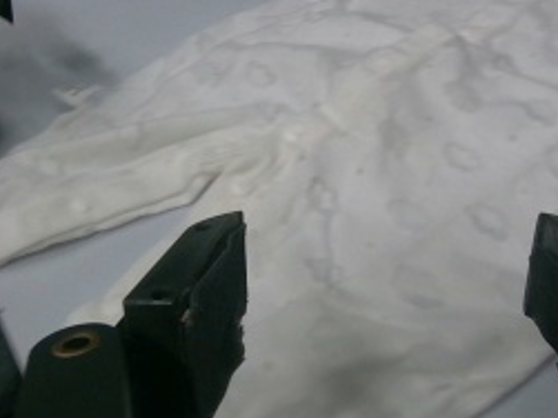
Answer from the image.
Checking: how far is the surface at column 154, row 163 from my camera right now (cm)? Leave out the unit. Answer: 25.4
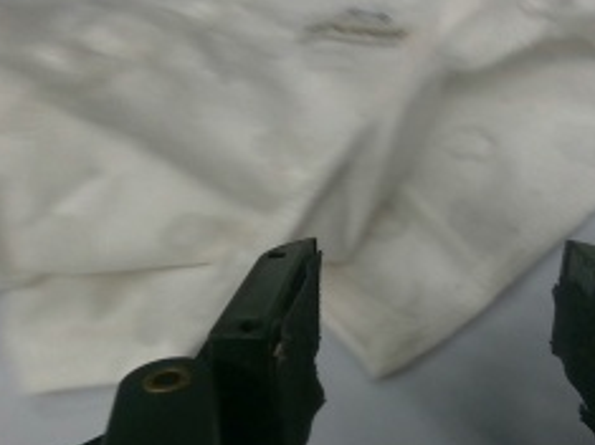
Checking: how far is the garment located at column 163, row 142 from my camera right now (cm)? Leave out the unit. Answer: 15.3
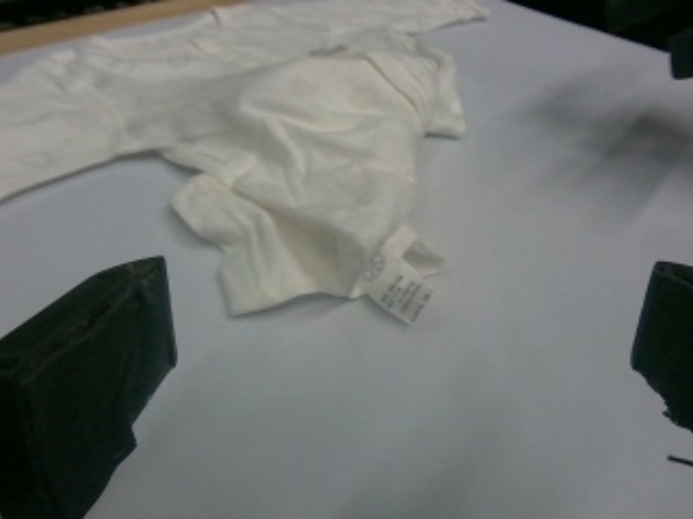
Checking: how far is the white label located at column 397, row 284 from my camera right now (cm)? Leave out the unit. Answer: 19.8
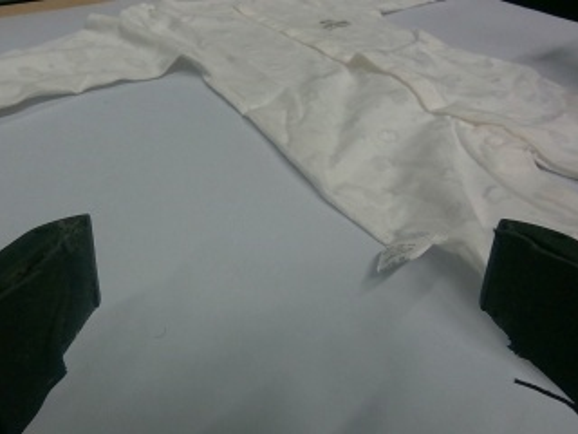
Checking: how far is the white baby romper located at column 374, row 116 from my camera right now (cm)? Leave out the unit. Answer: 28.4
